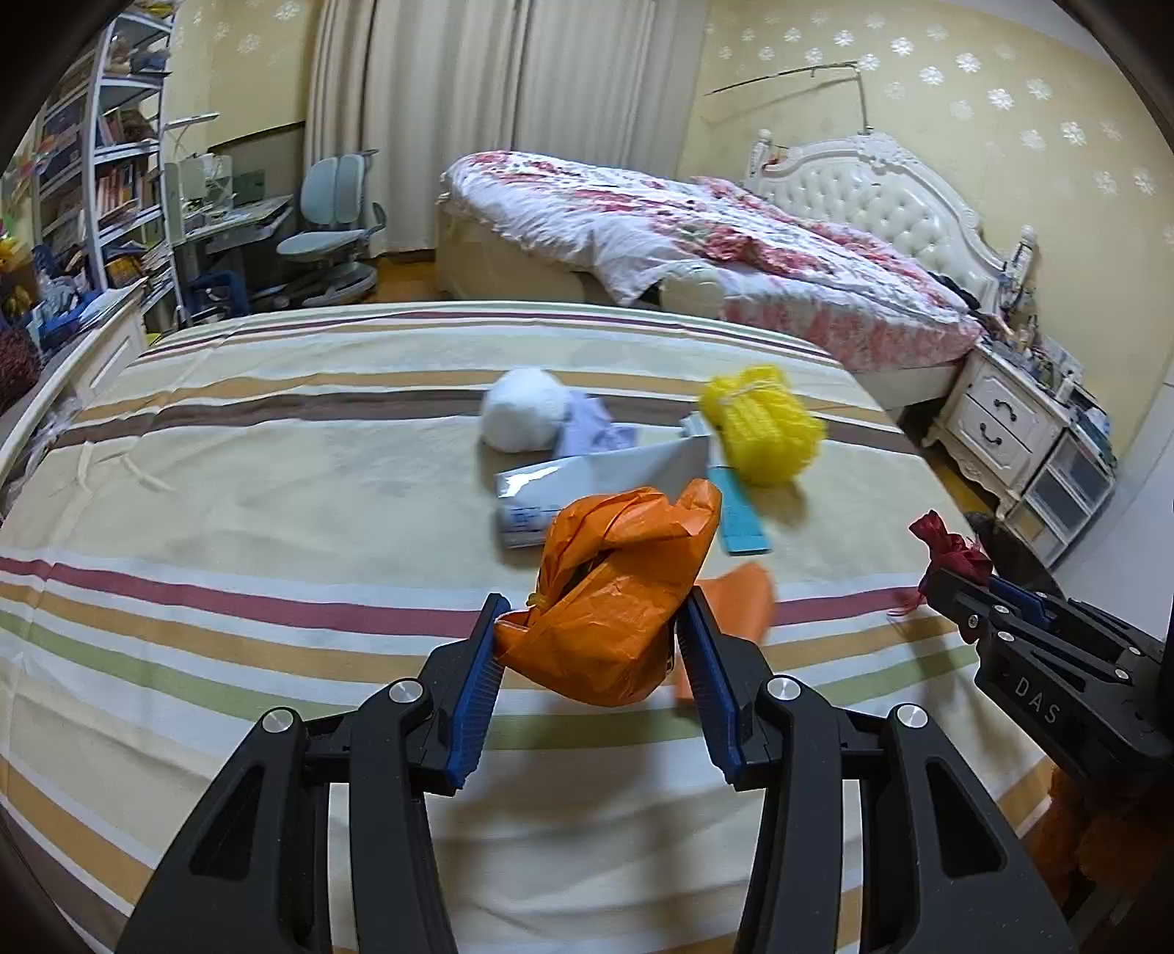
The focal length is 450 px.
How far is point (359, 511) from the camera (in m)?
0.18
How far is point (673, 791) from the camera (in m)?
0.12
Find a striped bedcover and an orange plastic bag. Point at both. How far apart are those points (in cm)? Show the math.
Striped bedcover: pixel (266, 521), depth ≈ 17.1 cm
Orange plastic bag: pixel (621, 561), depth ≈ 10.2 cm
Offset in the image plane ≈ 16.0 cm
Depth offset = 17.1 - 10.2 = 6.9 cm
Distance = √(offset in the image plane² + depth offset²) = √(16.0² + 6.9²) = 17.4 cm
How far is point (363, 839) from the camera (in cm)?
4.0
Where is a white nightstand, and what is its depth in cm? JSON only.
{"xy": [972, 425], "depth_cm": 136.0}
